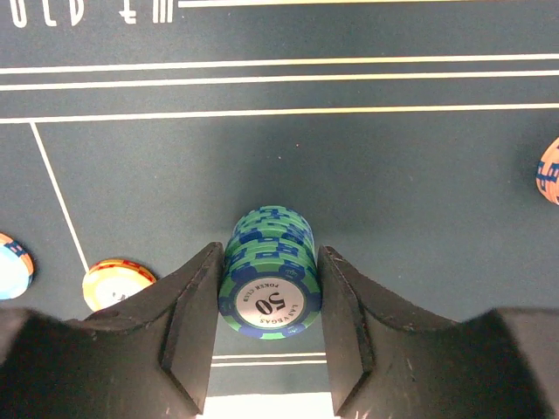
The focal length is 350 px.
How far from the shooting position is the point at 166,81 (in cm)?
13.5

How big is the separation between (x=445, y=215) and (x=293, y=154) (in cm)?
8.1

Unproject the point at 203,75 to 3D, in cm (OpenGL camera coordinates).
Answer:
(-2.9, 5.2, -13.4)

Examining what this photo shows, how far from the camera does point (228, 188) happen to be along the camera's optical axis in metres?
0.158

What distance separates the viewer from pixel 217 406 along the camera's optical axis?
0.789 ft

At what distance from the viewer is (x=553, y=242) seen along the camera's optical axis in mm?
176

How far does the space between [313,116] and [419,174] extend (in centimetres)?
5.7

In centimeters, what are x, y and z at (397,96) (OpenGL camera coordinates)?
(4.9, 4.6, -13.9)

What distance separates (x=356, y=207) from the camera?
6.45 inches

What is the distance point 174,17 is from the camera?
0.407 ft

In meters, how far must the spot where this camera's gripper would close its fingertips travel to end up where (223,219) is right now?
0.032

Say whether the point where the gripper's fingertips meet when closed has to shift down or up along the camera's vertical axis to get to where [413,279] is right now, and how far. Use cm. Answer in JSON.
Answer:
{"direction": "down", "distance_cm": 2.0}

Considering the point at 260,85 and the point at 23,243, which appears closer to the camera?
the point at 260,85

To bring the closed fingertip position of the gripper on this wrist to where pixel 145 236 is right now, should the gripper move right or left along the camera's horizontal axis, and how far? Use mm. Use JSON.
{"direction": "left", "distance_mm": 62}

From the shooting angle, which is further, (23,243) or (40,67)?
(23,243)

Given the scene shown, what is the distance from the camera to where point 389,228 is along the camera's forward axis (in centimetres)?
17.0

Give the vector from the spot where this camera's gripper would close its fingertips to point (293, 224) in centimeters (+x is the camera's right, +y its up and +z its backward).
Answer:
(1.0, 1.2, -0.1)

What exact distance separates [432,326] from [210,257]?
0.263ft

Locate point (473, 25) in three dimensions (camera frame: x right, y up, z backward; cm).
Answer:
(7.3, 6.8, -12.7)

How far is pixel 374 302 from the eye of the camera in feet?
0.276

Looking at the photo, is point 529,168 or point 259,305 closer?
point 259,305

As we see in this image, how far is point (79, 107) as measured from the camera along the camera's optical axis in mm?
139

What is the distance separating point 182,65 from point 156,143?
35 mm

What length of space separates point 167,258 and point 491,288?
7.01 inches

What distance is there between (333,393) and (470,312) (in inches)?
5.13
